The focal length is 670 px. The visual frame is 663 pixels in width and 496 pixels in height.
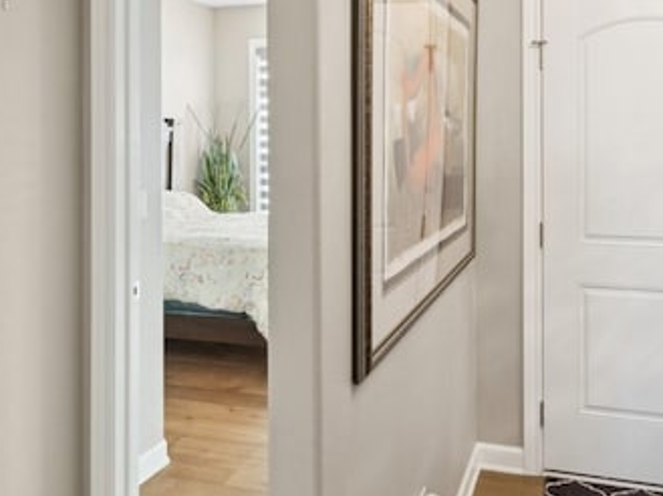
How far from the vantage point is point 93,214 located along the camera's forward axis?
2213mm

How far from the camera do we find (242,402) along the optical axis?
3.95 m

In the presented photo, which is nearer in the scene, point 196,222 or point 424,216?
point 424,216

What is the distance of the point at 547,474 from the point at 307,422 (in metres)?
2.03

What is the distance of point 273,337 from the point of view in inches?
51.2

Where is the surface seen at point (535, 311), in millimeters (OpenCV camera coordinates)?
(882, 272, 2854)

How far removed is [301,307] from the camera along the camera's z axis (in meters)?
1.25

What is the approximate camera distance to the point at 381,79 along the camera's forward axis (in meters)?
1.46

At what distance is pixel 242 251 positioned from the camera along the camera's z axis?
168 inches

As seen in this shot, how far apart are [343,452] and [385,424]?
11.8 inches

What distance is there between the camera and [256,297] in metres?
4.22

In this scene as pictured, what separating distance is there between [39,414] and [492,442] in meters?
1.81

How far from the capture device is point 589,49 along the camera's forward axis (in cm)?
262

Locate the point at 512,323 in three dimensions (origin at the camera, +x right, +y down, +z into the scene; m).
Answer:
(0.80, 0.33, 2.91)

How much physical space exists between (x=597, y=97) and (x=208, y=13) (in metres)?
4.95

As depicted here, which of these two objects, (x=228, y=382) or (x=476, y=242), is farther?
(x=228, y=382)

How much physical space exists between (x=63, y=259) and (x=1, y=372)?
36 cm

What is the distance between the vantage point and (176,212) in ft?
17.2

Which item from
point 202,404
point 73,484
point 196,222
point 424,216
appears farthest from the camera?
point 196,222

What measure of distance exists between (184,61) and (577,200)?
15.3 ft

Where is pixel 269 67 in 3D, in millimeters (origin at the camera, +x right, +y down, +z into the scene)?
(-110, -326, 1200)

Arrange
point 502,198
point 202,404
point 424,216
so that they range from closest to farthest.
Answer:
1. point 424,216
2. point 502,198
3. point 202,404
